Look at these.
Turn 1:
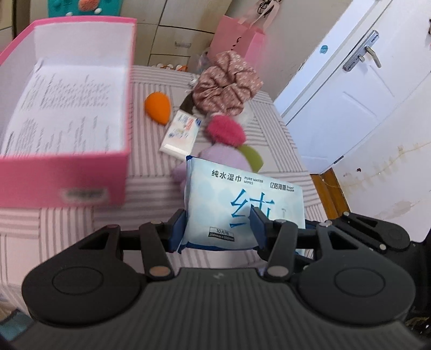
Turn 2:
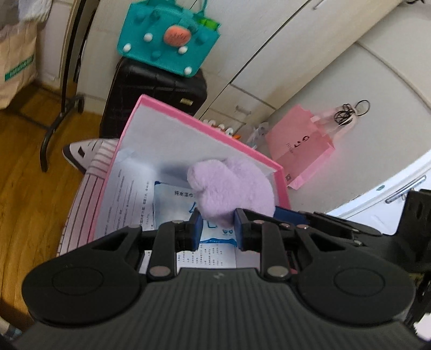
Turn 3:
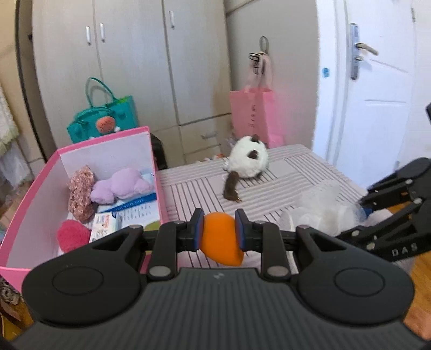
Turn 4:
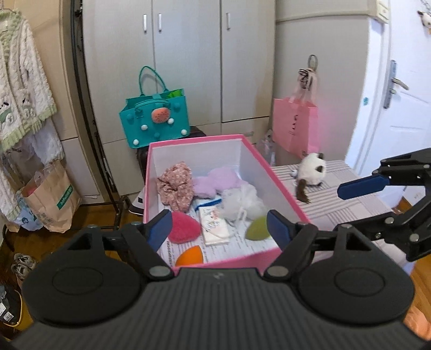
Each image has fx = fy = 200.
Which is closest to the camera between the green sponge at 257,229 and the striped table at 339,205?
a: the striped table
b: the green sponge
b: the green sponge
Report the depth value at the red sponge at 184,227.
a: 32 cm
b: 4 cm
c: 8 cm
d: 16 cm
a: 32 cm
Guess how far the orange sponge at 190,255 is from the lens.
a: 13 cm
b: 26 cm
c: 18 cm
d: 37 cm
b: 26 cm
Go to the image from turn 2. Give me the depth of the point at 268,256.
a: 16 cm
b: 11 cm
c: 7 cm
c: 7 cm
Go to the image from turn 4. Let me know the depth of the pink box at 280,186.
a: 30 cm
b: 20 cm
a: 30 cm
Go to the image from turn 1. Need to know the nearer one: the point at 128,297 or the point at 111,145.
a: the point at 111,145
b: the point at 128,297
b: the point at 128,297
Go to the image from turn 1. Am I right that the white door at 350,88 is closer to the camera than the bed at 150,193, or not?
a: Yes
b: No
b: No
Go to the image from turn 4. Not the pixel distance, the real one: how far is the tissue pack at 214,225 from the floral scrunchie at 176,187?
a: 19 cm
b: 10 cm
b: 10 cm
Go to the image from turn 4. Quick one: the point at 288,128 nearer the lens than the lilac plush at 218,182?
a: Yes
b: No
b: No
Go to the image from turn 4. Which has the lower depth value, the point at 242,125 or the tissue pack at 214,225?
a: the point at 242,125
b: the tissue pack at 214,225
b: the tissue pack at 214,225
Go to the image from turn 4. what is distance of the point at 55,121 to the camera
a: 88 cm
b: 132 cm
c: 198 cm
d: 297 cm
a: 88 cm
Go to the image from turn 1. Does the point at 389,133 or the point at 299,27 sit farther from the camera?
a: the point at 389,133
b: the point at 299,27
a: the point at 389,133
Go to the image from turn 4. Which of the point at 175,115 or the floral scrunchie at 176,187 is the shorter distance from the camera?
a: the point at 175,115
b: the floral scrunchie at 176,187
b: the floral scrunchie at 176,187
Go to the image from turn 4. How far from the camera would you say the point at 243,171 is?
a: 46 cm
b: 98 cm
a: 46 cm
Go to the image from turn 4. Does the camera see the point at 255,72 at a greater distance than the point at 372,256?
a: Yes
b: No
a: Yes
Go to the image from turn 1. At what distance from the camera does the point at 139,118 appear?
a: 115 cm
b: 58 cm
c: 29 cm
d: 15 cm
c: 29 cm
